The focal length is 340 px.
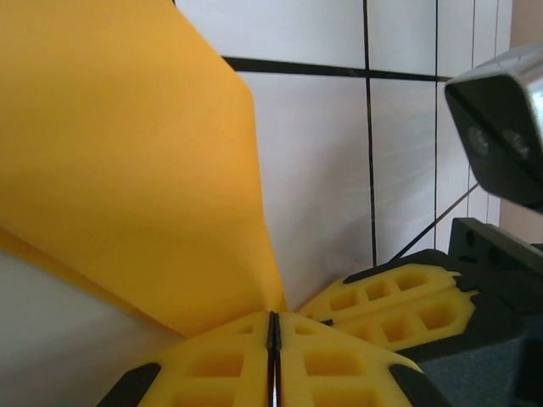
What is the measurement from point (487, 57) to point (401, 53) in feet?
0.727

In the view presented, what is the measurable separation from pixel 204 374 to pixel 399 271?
8.0cm

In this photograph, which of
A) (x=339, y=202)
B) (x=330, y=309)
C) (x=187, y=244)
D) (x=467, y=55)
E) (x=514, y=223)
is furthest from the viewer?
(x=514, y=223)

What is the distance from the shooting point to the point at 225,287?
91 millimetres

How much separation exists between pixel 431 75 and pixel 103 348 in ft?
0.753

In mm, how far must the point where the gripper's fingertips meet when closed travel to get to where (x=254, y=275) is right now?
15

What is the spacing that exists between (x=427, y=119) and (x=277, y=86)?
5.73 inches

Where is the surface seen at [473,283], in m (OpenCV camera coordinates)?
(0.062, 0.024, 0.101)

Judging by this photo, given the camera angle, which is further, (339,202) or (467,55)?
(467,55)

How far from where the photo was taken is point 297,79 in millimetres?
115

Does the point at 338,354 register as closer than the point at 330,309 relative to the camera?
Yes

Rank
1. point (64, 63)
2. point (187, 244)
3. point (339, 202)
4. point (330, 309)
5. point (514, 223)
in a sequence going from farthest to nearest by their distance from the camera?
point (514, 223), point (339, 202), point (330, 309), point (187, 244), point (64, 63)

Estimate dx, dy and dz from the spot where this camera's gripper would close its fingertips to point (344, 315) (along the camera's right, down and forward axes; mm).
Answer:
(23, 1, 15)

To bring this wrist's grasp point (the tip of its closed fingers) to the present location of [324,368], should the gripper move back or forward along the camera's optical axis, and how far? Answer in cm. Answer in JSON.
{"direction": "back", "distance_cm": 2.1}

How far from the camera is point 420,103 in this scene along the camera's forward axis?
0.203m

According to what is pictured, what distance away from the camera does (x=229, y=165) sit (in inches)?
3.51

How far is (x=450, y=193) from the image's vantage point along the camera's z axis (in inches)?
10.58

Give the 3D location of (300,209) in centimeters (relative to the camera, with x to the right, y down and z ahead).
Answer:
(1.1, 0.2, 12.2)

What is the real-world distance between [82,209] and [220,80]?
0.154 ft

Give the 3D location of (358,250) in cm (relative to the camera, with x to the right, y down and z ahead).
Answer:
(4.2, 2.1, 15.8)

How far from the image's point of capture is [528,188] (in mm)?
99

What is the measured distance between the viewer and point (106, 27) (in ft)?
0.218

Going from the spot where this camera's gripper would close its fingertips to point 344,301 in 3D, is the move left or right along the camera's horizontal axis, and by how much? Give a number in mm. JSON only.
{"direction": "right", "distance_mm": 26}

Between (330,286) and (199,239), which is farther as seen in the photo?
(330,286)

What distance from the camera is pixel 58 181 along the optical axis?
6.1 cm

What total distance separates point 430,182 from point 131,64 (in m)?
0.213

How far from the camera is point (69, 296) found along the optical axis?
0.221 ft
